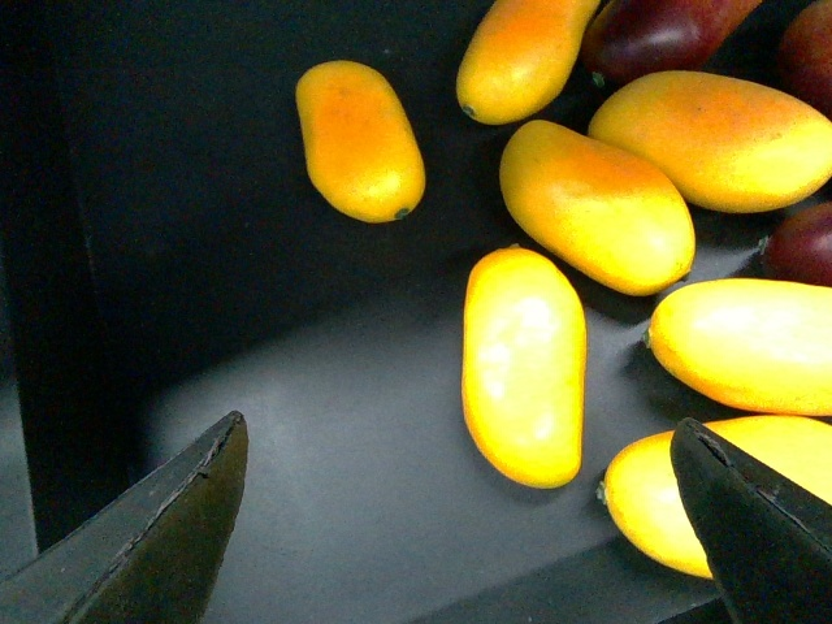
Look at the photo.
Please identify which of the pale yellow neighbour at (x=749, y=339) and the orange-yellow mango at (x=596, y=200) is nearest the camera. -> pale yellow neighbour
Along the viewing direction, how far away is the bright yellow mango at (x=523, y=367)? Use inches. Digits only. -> 9.3
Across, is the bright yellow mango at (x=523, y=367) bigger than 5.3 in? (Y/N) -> N
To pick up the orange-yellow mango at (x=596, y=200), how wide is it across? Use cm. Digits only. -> 6.5
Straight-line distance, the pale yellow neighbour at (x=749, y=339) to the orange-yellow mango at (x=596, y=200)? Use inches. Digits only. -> 3.7
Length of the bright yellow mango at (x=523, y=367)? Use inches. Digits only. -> 4.5
